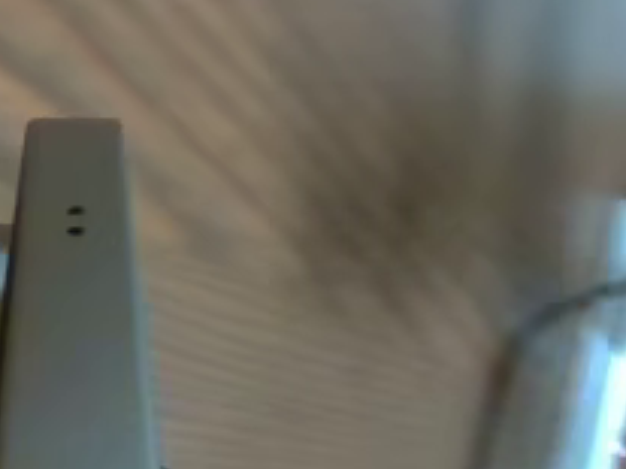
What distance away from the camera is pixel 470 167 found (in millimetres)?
436

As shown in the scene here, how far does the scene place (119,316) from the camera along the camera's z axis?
0.294 ft

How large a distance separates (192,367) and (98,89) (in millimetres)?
92

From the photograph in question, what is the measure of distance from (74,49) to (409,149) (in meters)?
0.19

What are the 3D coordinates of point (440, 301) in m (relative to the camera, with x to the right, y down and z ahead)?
(0.050, 0.027, 0.439)

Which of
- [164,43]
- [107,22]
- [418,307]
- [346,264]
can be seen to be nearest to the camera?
[107,22]

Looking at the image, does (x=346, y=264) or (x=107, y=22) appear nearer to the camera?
(x=107, y=22)

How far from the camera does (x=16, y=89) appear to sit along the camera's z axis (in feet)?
0.62

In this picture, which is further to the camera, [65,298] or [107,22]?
[107,22]

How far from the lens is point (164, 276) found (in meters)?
0.25

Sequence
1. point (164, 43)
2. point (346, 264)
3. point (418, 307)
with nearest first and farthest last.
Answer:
1. point (164, 43)
2. point (346, 264)
3. point (418, 307)

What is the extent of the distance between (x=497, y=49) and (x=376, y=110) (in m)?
0.12

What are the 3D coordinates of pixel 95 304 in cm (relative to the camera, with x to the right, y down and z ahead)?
(-2.0, 0.7, 9.0)

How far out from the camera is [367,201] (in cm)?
35.2

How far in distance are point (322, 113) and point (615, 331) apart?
43.6 cm

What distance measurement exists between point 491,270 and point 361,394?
5.24 inches

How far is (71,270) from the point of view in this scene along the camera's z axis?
93 mm

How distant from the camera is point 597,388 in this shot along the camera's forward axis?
0.70m

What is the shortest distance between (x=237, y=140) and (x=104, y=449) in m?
0.20

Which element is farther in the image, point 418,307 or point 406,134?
point 418,307

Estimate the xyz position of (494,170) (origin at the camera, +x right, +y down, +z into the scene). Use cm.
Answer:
(7.7, -2.9, 46.6)

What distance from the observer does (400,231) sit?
384 mm

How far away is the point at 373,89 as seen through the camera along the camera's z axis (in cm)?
33.7
